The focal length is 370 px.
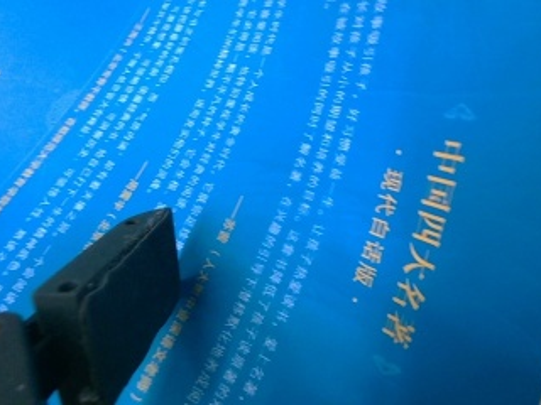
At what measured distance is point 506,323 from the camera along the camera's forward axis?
0.206ft

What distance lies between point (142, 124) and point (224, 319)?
73 mm

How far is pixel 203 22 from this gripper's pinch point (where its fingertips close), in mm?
87

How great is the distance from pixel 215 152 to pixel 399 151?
5.7 cm

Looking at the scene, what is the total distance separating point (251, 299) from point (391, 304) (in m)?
0.033

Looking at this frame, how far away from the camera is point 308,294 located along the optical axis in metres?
0.082

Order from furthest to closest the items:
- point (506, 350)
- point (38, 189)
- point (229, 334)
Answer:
point (38, 189) > point (229, 334) > point (506, 350)

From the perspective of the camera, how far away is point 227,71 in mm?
126

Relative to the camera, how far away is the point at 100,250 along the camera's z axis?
7.1 centimetres

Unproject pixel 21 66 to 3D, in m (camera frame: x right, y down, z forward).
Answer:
(-0.098, -0.054, 0.152)

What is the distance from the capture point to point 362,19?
0.321 ft

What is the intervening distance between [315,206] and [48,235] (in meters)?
0.084

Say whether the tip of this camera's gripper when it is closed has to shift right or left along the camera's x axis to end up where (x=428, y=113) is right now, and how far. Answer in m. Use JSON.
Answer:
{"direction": "right", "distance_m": 0.017}

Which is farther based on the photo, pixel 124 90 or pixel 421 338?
pixel 124 90

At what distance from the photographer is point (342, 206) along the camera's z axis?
9.1 centimetres

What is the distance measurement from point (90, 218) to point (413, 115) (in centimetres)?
9.5

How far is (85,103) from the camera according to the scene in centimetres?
13.7

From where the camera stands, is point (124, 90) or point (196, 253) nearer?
point (196, 253)

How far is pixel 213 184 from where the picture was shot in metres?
0.110

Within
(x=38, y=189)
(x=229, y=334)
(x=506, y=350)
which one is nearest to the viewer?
(x=506, y=350)

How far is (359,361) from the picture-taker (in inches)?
2.91

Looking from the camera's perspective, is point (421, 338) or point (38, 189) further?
point (38, 189)

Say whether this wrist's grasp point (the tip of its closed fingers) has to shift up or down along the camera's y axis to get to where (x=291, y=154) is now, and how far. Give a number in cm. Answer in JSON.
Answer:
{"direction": "up", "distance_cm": 2.1}

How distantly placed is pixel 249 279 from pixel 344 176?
0.035m

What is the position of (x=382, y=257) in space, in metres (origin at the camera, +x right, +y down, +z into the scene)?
(0.025, 0.012, 0.081)

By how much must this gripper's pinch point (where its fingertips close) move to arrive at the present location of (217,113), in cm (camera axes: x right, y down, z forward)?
(-3.6, -3.6, 0.8)

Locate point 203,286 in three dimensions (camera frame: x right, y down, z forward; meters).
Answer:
(-0.016, 0.021, 0.093)
